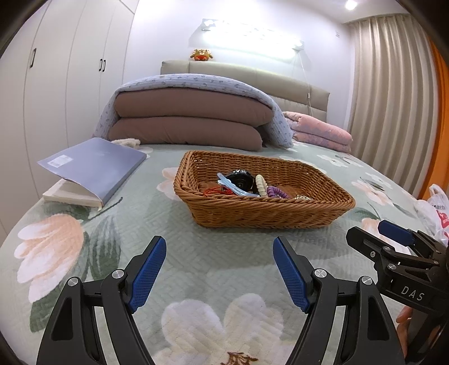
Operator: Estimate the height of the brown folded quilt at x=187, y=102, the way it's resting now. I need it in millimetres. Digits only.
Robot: 201
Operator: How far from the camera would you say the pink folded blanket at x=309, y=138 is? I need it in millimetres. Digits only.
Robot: 1186
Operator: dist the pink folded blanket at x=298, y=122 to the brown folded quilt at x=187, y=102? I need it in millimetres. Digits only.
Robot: 959
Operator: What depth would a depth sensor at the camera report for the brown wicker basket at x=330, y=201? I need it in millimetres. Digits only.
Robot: 217
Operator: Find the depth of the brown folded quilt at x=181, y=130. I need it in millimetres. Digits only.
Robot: 595
